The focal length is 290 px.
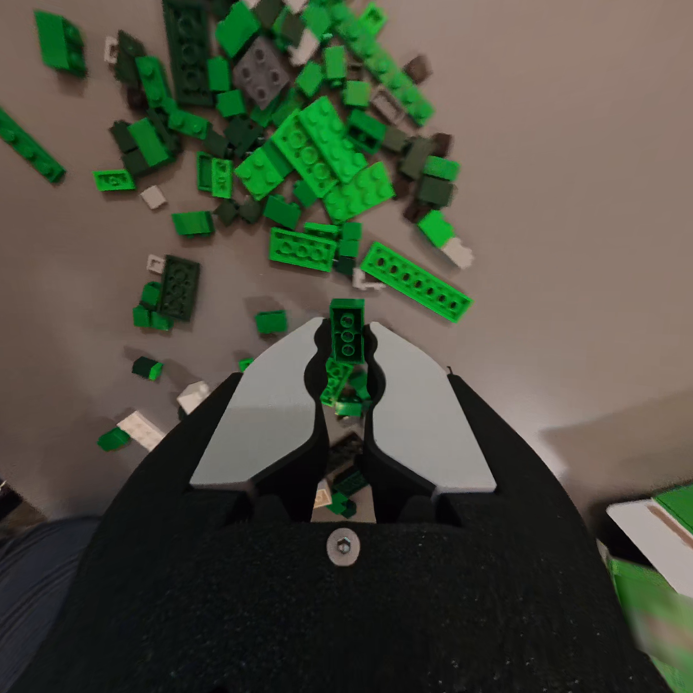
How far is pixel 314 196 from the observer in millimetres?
136

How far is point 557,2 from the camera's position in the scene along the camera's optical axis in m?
0.117

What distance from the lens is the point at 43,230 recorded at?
5.78 inches

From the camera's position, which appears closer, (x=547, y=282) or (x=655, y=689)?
(x=655, y=689)

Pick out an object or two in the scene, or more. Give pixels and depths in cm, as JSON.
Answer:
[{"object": "long green plate", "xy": [416, 281], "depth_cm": 16.1}, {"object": "grey table", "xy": [562, 187], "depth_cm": 14.5}, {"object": "dark green brick", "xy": [347, 331], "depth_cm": 14.8}]

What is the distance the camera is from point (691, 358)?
0.185m

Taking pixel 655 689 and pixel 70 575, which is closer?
pixel 655 689

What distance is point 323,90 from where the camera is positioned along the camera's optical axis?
5.03 inches

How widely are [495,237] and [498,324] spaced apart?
5.0 centimetres

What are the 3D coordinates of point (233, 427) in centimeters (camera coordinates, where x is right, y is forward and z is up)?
(-2.9, 7.5, -2.1)

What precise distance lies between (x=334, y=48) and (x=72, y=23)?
4.16 inches

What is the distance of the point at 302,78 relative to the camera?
0.119 meters

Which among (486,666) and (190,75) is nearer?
(486,666)

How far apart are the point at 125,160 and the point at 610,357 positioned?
28.5 centimetres

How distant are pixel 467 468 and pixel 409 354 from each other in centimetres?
4.5

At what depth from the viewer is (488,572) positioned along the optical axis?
4.6cm

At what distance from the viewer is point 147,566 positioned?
0.050 m

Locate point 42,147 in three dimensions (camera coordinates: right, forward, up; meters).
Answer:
(-0.139, 0.133, 0.091)
